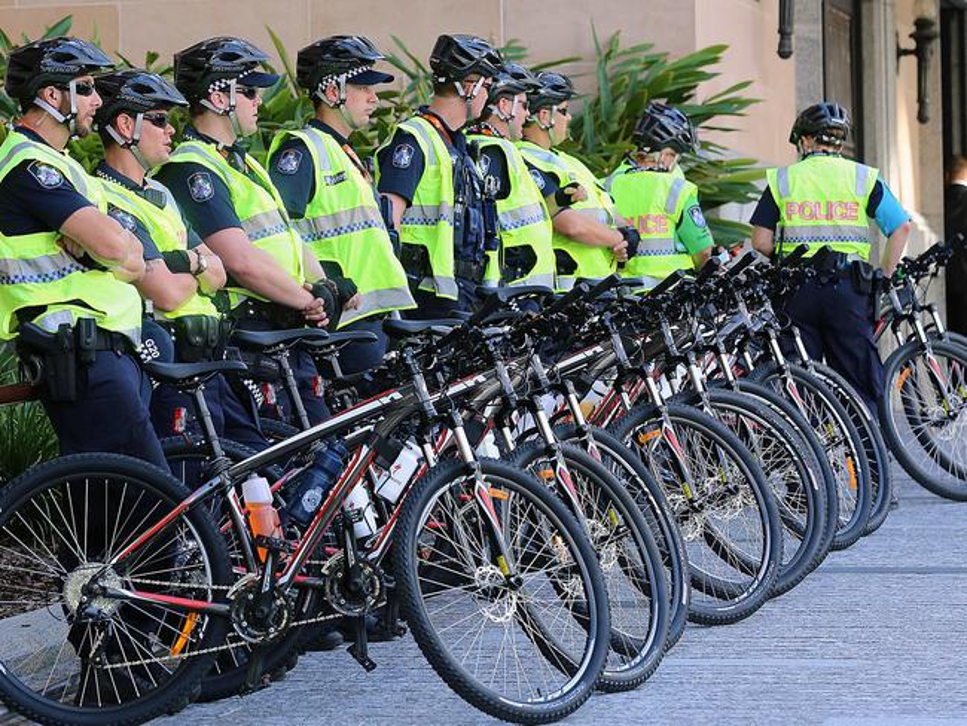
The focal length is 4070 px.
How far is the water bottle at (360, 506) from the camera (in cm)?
1122.7
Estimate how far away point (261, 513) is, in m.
11.161
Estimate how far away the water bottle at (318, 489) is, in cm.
1138.8
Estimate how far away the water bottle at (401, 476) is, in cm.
1132.2
